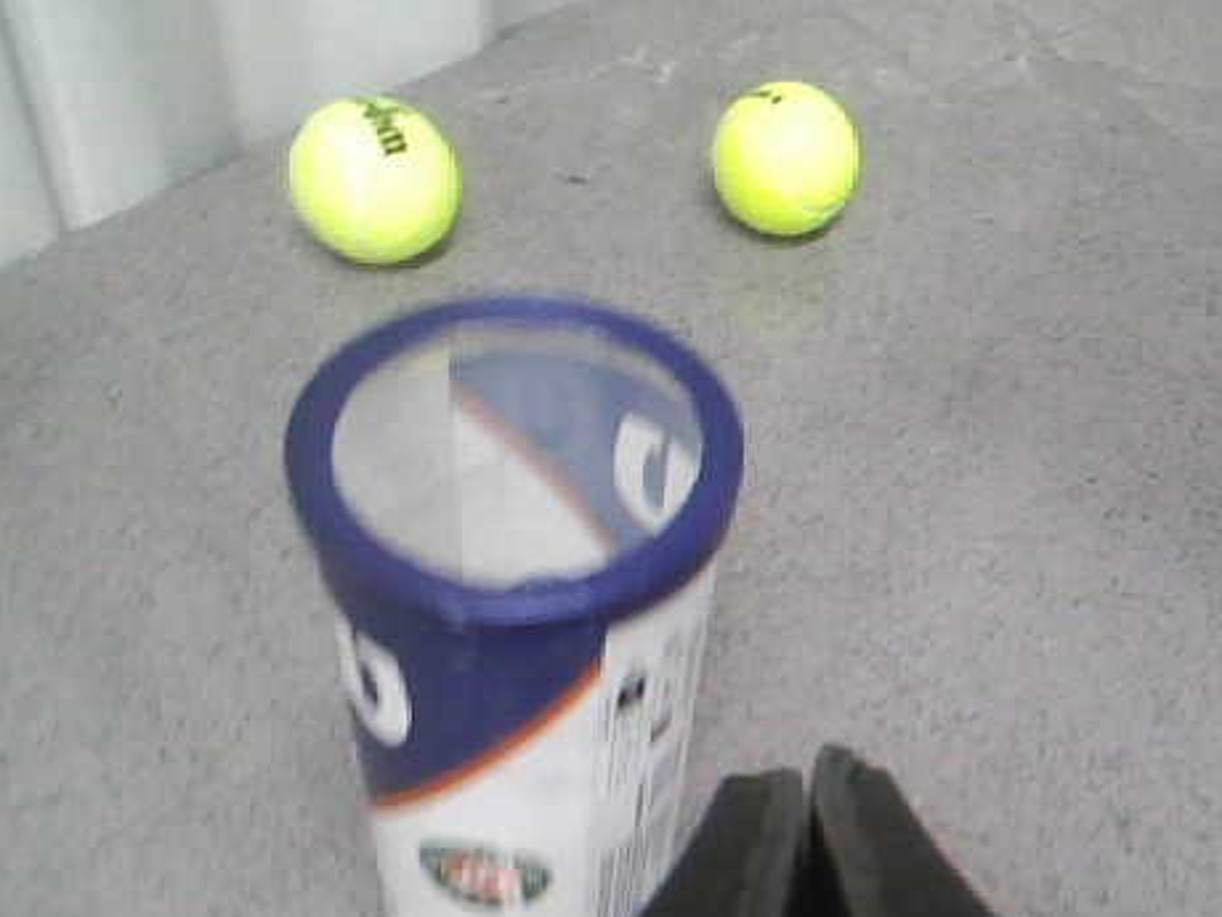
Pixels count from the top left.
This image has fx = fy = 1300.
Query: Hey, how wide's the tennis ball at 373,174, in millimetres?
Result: About 66 mm.
